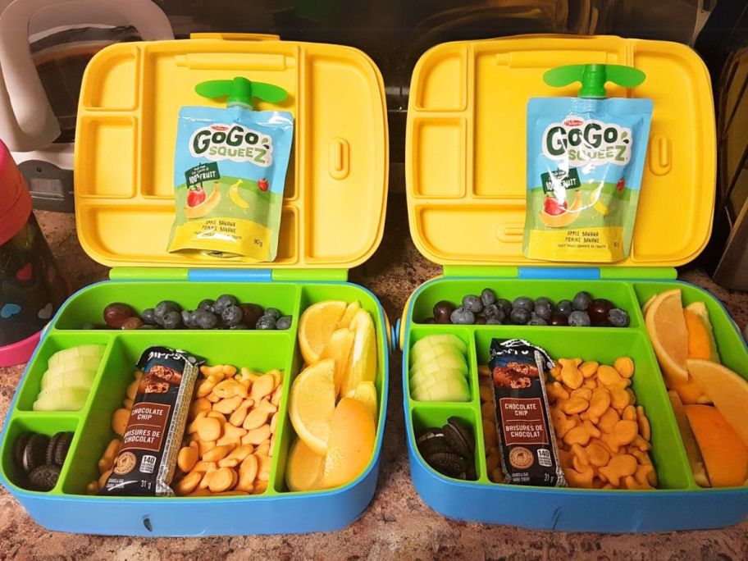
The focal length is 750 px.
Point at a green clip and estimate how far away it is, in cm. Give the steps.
Position in the image: (594, 77)
Opposite edges: (543, 78), (645, 77)
Apparent size = sqrt((645 - 543)^2 + (78 - 77)^2) = 102 px
Real size ≈ 6.8 cm
Depth = focal length * real size / apparent size = 750 * 6.8 / 102 = 50.0 cm
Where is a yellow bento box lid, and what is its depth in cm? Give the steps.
Position in the image: (148, 147)
Opposite edges: (77, 144), (387, 149)
Apparent size = sqrt((387 - 77)^2 + (149 - 144)^2) = 310 px
Real size ≈ 21.9 cm
Depth = focal length * real size / apparent size = 750 * 21.9 / 310 = 53.0 cm
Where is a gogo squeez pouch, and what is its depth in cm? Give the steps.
Position in the image: (585, 166)
Opposite edges: (572, 259), (599, 64)
Apparent size = sqrt((599 - 572)^2 + (259 - 64)^2) = 197 px
Real size ≈ 13.4 cm
Depth = focal length * real size / apparent size = 750 * 13.4 / 197 = 51.0 cm
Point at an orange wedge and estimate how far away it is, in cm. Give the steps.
Position in the image: (669, 335)
Opposite edges: (663, 292), (675, 385)
Apparent size = sqrt((675 - 663)^2 + (385 - 292)^2) = 94 px
Real size ≈ 6.1 cm
Depth = focal length * real size / apparent size = 750 * 6.1 / 94 = 48.7 cm
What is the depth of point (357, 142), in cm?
53.3
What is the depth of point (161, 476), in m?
0.438
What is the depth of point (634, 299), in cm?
51.0
